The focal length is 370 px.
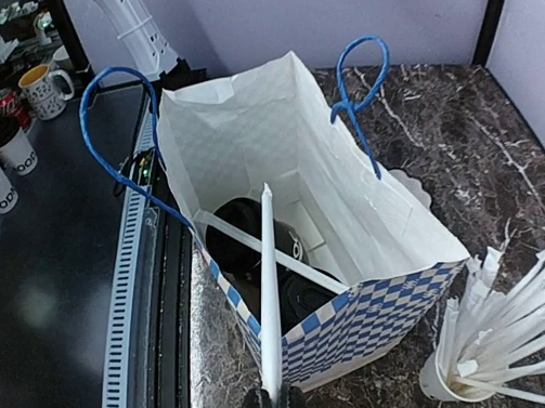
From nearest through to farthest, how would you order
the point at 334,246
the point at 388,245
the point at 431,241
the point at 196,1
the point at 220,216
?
the point at 431,241 < the point at 388,245 < the point at 220,216 < the point at 334,246 < the point at 196,1

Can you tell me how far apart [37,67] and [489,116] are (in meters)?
1.064

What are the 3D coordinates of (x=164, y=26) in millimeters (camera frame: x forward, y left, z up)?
(735, 239, 394)

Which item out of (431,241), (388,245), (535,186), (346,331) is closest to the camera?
(431,241)

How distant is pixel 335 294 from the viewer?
0.368m

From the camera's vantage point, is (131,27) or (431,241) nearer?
(431,241)

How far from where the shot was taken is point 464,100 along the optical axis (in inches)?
28.81

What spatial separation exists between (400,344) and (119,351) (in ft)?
1.274

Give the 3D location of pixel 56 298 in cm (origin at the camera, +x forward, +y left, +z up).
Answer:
(52.1, 35.1, -15.1)

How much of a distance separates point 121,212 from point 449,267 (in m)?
0.540

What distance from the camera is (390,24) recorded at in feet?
2.561

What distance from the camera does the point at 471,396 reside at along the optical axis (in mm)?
312

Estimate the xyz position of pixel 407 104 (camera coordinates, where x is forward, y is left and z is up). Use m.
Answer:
(0.727, -0.284, 0.210)

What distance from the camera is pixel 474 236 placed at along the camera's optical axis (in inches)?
21.05

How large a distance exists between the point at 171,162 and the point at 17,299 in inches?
17.29

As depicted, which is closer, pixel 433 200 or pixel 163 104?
pixel 163 104

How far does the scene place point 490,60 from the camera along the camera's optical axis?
31.86 inches

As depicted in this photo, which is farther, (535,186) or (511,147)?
(511,147)

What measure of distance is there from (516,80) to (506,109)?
0.310 feet

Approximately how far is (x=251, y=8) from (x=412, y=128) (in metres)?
0.423

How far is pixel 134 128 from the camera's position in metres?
0.747

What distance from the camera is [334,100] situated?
0.748m

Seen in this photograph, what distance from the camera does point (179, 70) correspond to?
23.95 inches
